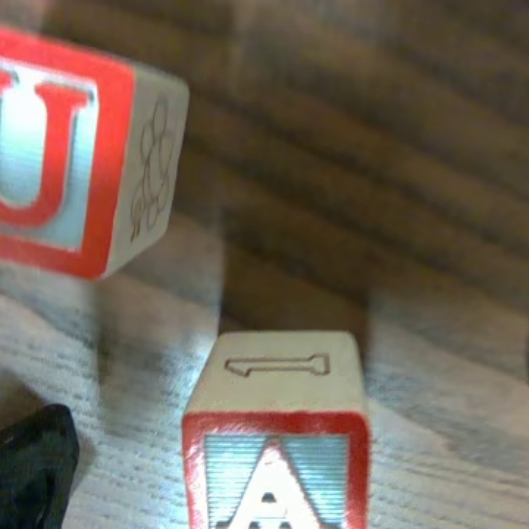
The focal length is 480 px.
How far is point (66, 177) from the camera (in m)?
0.064
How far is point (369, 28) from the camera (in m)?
0.086
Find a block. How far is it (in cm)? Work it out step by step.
Pixel: (40, 124)
Endpoints: (2, 257), (51, 41)
Size in pixels = sqrt((51 - 2)^2 + (257 - 41)^2) = 221 px
Actual size ≈ 3.0 cm
Depth = focal length * actual size / size in pixels = 480 * 3.0 / 221 = 6.5 cm
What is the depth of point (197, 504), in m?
0.078
